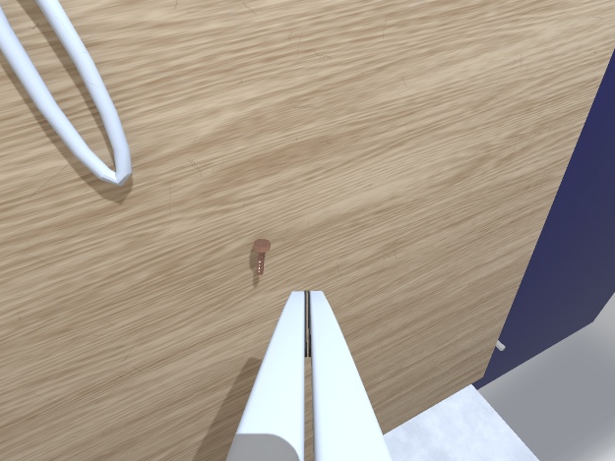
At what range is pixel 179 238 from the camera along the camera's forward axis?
13.7 centimetres

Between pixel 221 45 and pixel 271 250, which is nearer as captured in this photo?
pixel 221 45

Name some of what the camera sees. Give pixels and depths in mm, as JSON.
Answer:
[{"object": "bolt", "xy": [261, 248], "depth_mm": 147}]

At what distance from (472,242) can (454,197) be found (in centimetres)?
6.5

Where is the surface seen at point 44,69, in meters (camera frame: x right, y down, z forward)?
(-0.090, -0.055, 0.091)

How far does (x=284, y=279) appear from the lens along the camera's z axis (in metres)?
0.178

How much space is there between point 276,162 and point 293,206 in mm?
28

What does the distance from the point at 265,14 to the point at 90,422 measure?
265 mm

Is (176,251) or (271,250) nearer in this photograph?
(176,251)

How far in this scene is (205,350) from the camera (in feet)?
0.605

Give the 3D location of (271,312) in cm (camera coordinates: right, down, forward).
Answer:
(-2.6, 5.9, 18.9)

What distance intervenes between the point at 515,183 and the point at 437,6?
0.156 metres

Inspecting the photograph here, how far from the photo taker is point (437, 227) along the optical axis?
208 mm

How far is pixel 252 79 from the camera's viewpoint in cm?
11.4

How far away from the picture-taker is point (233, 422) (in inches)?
9.60

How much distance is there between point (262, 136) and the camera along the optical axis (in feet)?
0.416

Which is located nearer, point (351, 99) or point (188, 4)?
point (188, 4)

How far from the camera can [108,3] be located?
89mm
